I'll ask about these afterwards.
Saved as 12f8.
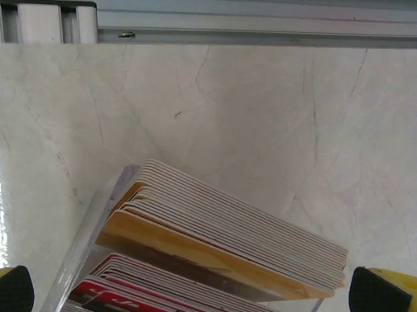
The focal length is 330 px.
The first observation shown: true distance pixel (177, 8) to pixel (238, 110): 7.1 cm
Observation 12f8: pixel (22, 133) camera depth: 15.6 cm
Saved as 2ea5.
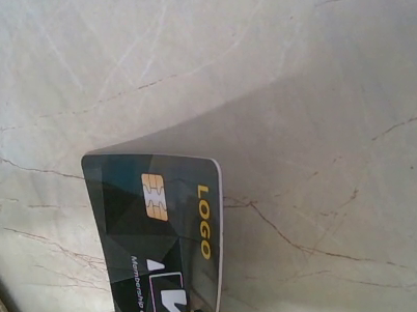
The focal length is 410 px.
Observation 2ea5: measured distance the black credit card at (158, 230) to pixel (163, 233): 0.2 cm
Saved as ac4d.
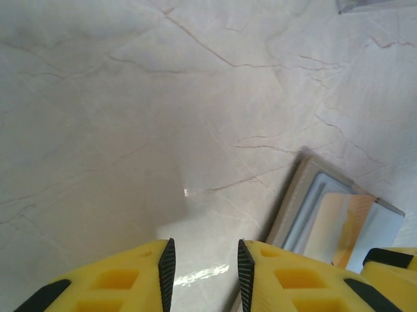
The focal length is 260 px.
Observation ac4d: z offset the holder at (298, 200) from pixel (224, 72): 3.4 cm
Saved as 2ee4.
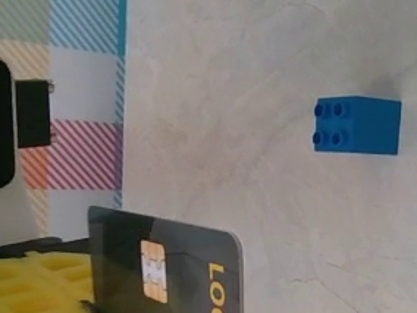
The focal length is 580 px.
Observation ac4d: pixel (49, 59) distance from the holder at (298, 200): 11.7 cm
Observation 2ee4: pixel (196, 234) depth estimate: 9.8 cm
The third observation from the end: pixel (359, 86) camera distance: 8.4 cm
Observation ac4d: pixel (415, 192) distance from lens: 24.7 cm
